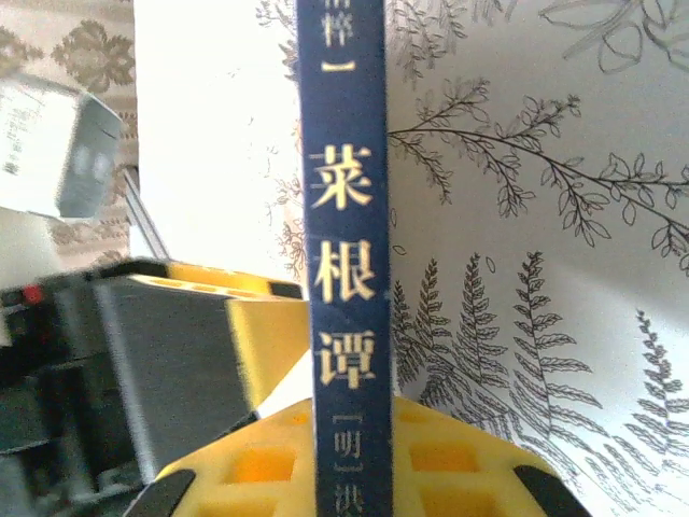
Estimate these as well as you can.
**whats closer to the camera pixel (509, 346) or pixel (145, 23)
Format: JSON**
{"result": "pixel (509, 346)"}

**Say the depth of pixel (306, 428). [centimetres] Format: JSON**
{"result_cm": 7.5}

**If you stretched a string from pixel (145, 23) straight to pixel (509, 346), how long would it be? [centimetres] Format: JSON**
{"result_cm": 36.0}

**Tell me the distance from the viewpoint to pixel (540, 23). [centimetres] Format: JSON**
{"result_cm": 10.2}

**What's the z-distance of pixel (458, 304) from the camera? [centimetres] Format: JSON**
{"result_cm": 14.1}

**Roughly how far is pixel (458, 304) from pixel (306, 428) in the actual scene? [centimetres] Format: JSON**
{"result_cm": 8.1}

